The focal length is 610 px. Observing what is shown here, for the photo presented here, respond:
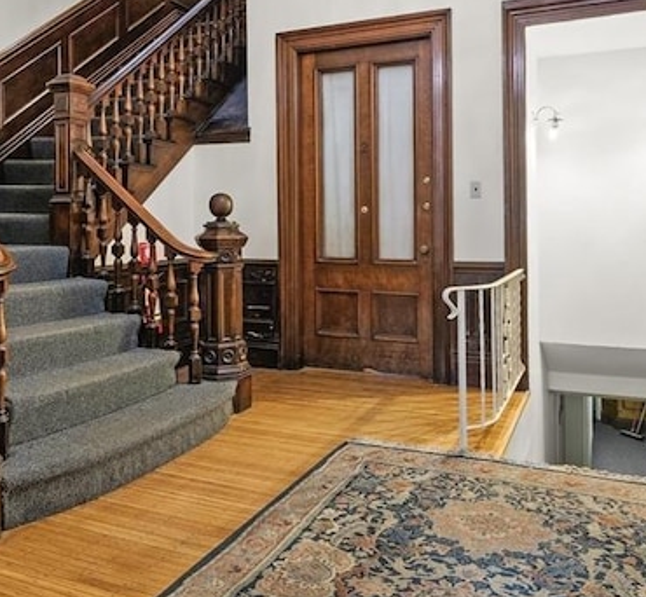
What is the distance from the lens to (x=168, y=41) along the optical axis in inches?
181

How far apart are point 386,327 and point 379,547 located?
2.27 meters

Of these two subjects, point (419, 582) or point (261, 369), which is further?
point (261, 369)

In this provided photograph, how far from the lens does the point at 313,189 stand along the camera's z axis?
445 cm

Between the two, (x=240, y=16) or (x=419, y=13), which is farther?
(x=240, y=16)

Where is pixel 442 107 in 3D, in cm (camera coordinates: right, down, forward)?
(79, -126, 385)

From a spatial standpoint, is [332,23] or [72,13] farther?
[72,13]

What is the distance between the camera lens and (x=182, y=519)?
243 centimetres

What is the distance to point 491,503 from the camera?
2387mm

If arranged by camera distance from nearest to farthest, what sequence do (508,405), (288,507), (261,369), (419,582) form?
(419,582), (288,507), (508,405), (261,369)

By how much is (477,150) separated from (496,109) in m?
0.29

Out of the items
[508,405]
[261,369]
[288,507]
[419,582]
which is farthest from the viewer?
[261,369]

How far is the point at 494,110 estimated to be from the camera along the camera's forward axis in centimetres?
371

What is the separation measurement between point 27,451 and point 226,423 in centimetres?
104

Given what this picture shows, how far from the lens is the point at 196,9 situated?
476 centimetres

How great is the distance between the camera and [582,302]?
519 cm

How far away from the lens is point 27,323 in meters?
3.26

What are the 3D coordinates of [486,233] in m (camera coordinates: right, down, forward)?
(1.06, -0.43, 3.84)

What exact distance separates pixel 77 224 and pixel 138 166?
86cm

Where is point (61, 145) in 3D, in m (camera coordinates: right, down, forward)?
(-1.51, -0.91, 3.69)

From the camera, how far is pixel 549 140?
514 centimetres

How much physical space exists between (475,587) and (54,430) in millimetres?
1802

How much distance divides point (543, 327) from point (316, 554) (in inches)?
149
